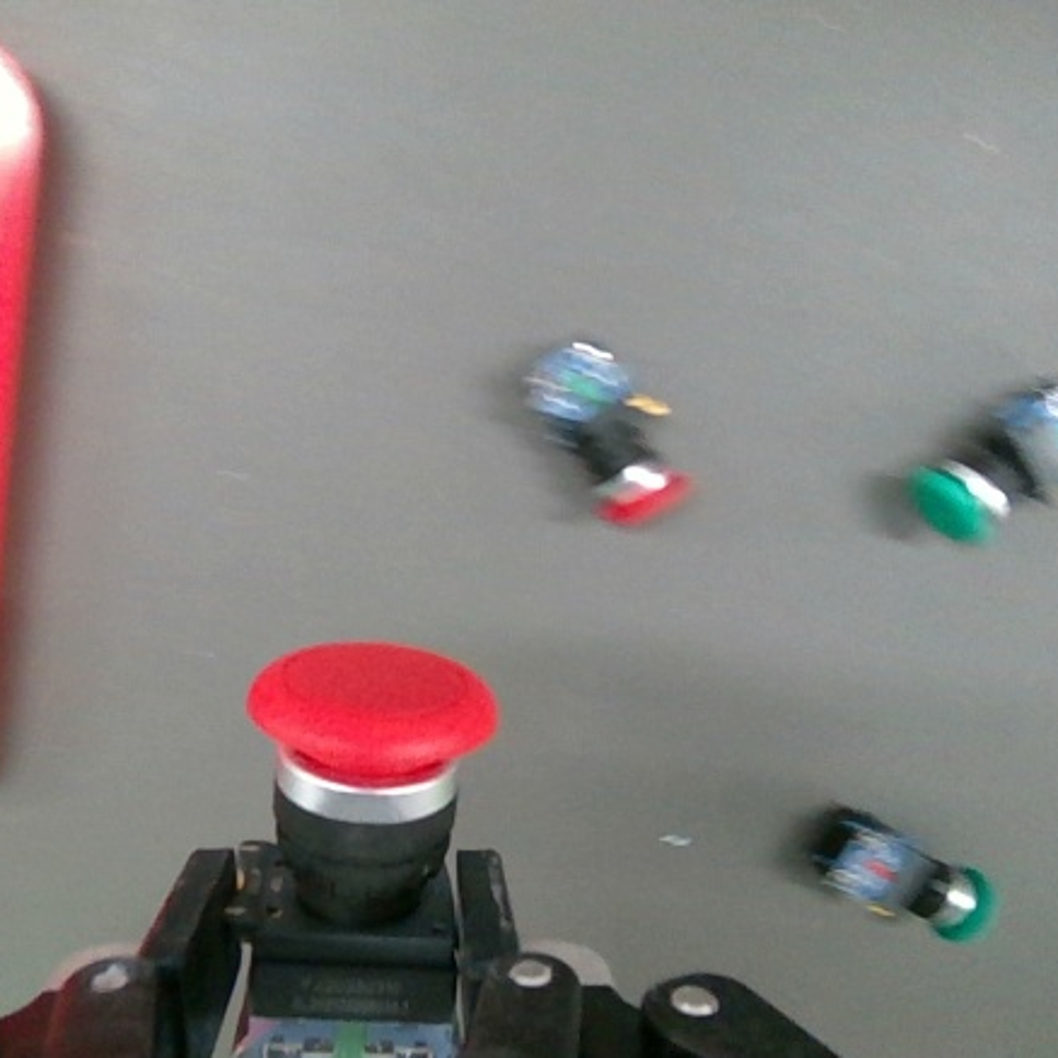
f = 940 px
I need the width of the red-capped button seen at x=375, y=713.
I'd put it at 3.9 cm.
